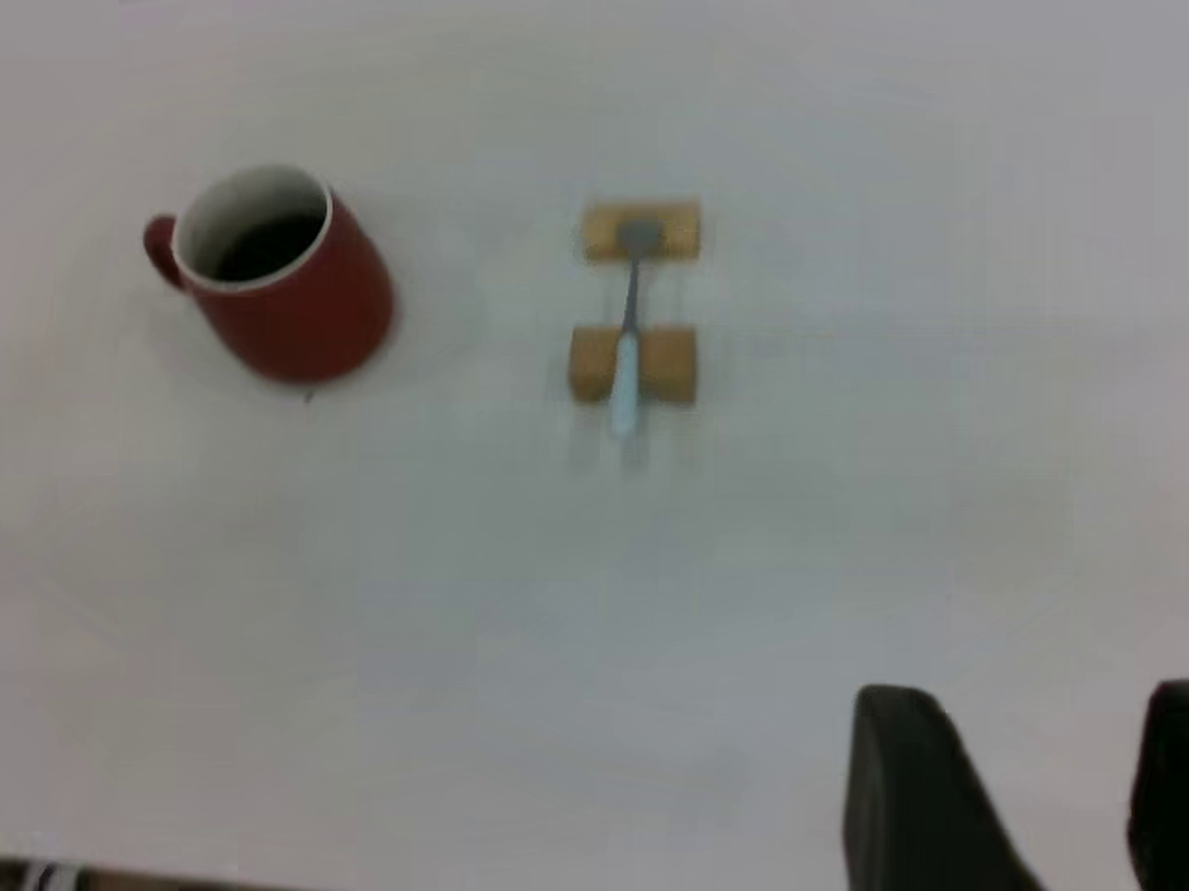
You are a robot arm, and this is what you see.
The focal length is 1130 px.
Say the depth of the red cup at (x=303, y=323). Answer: Approx. 54.5 centimetres.
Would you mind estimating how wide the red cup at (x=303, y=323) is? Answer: Approx. 11.3 centimetres.
